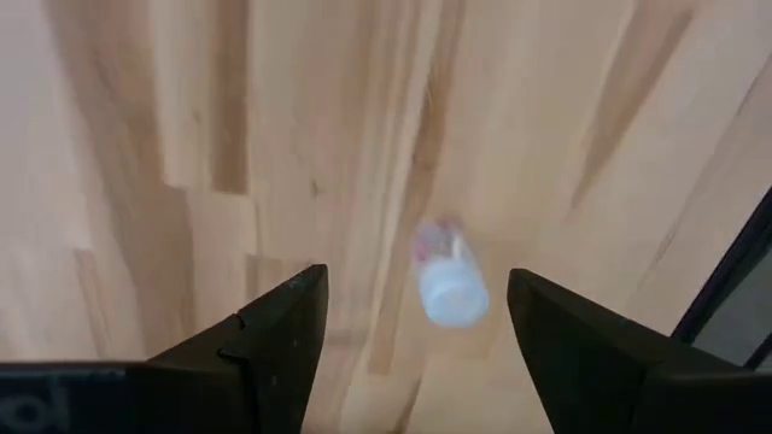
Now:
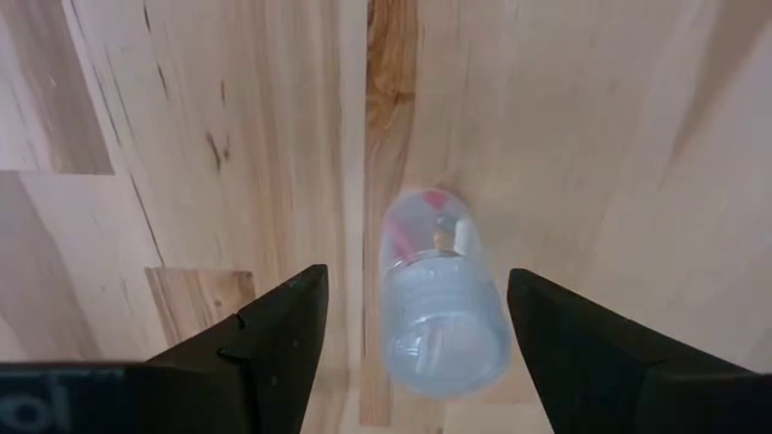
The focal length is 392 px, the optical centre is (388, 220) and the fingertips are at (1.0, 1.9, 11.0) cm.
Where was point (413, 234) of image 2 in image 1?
[428, 246]
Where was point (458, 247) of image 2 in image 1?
[455, 255]
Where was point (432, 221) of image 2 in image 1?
[440, 238]
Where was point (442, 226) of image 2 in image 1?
[445, 242]
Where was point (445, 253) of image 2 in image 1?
[447, 258]
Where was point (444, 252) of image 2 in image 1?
[446, 257]
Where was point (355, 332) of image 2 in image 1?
[375, 306]
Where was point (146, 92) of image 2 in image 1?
[282, 151]
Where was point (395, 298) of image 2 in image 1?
[415, 286]
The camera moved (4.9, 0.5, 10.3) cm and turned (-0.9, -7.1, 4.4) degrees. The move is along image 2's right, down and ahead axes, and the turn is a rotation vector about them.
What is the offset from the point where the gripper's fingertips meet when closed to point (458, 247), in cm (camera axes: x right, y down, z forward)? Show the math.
In image 1: (455, 255)
Lens distortion: small
With the camera's turn undone = (455, 255) rotated by (0.9, 7.1, -4.4) degrees = (509, 242)
Shift in x = 509 - 458 = 51 px
Pixels from centre = 509 - 388 = 121 px
Depth = (focal length · move right - pixels from centre · move ahead) / shift = (392 · 4.9 - 121 · 10.3) / 51 = (1920.8 - 1246.3) / 51 = 674.5 / 51 = 13.2 cm
Right of the camera = (x - centre x) · depth / focal length = (458 - 388) · 13.2 / 392 = 2.4 cm
Down from the camera = (y - centre y) · depth / focal length = (247 - 220) · 13.2 / 392 = 0.9 cm
From the fingertips = (right, down, depth) - fingertips = (2.4, 0.9, 13.2) - (1.0, 1.9, 11.0) = (1.4, -1.0, 2.2) cm
Between the fingers? no
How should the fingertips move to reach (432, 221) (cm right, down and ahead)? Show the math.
In image 1: (440, 238)
Lens distortion: small
With the camera's turn undone = (440, 238) rotated by (0.9, 7.1, -4.4) degrees = (491, 226)
Shift in x = 491 - 432 = 59 px
Pixels from centre = 491 - 388 = 103 px
Depth = (focal length · move right - pixels from centre · move ahead) / shift = (392 · 4.9 - 103 · 10.3) / 59 = (1920.8 - 1060.9) / 59 = 859.9 / 59 = 14.6 cm
Right of the camera = (x - centre x) · depth / focal length = (432 - 388) · 14.6 / 392 = 1.6 cm
Down from the camera = (y - centre y) · depth / focal length = (221 - 220) · 14.6 / 392 = 0.0 cm
From the fingertips = (right, down, depth) - fingertips = (1.6, 0.0, 14.6) - (1.0, 1.9, 11.0) = (0.6, -1.9, 3.6) cm
Between the fingers? no
